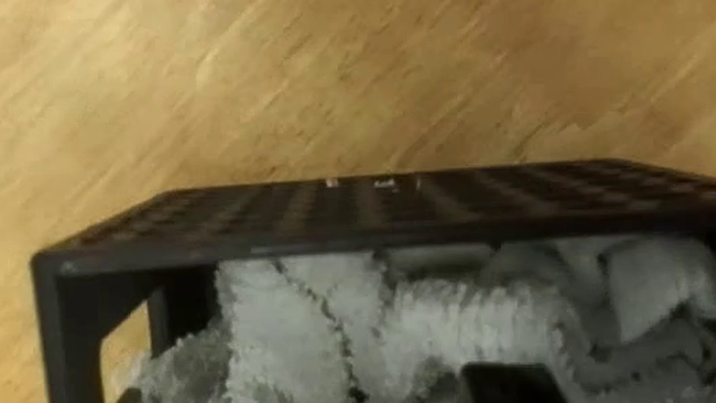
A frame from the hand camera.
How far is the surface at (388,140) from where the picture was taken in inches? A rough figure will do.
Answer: 12
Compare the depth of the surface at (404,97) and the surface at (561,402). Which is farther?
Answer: surface at (404,97)
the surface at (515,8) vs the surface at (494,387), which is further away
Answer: surface at (515,8)
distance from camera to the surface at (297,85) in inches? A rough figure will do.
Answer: 12
